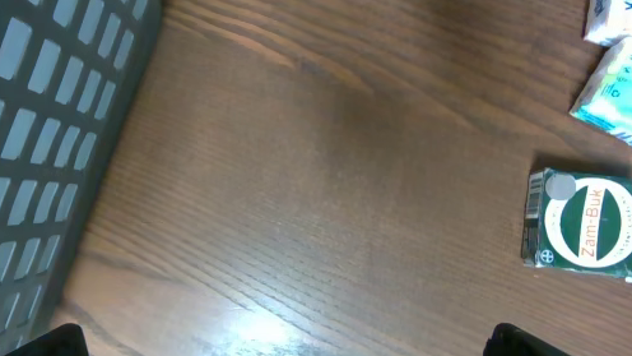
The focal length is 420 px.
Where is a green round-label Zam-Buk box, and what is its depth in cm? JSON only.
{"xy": [586, 208], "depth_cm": 25.6}
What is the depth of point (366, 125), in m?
0.301
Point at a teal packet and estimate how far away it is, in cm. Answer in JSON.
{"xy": [631, 101], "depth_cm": 25.3}
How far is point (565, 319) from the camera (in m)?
0.277
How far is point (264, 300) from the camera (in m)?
0.304
